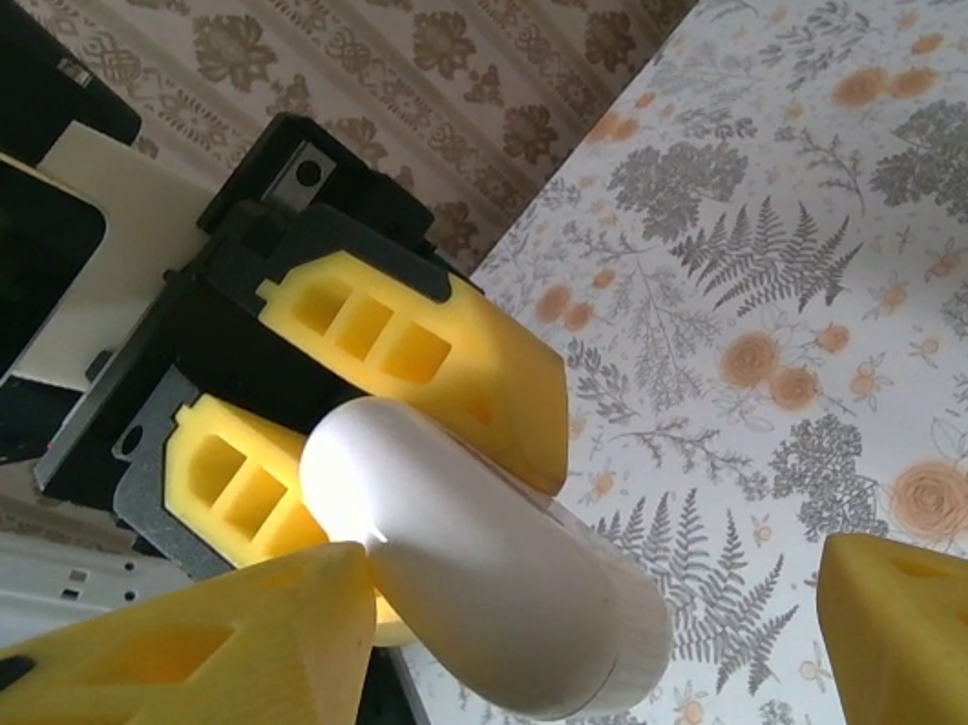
1. To grab the case at [483, 567], do I steer left or right? Reply in plain English.
From what I can see, left.
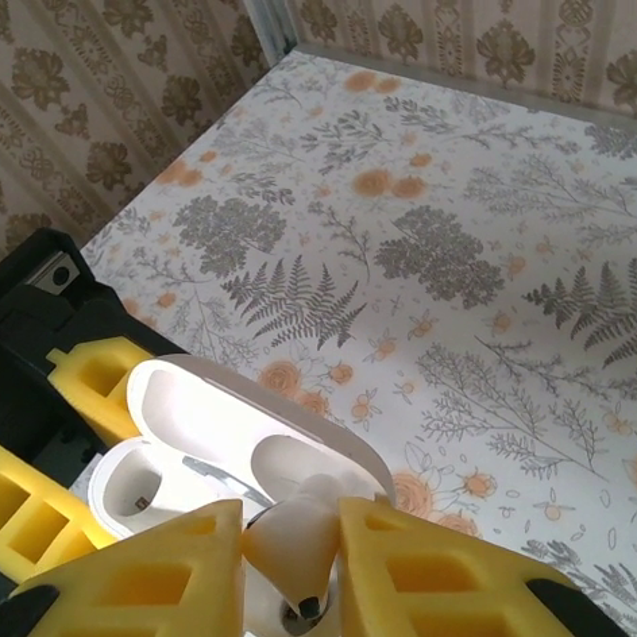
2. To grab the open case at [199, 439], do I steer left or right? Reply in plain English.
From what I can see, left.
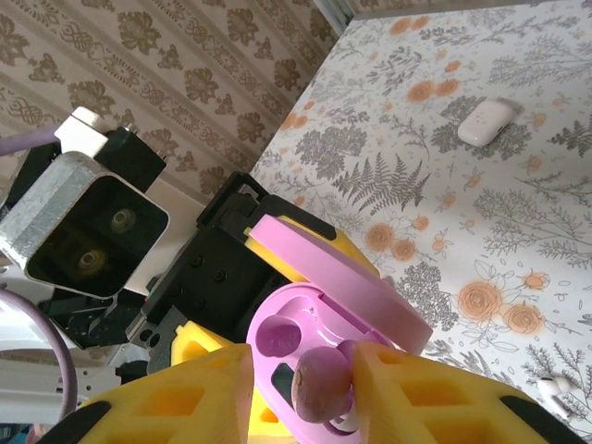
3. To grab the white earbud at [557, 393], do I steer left or right? Reply in plain English.
From what I can see, right.
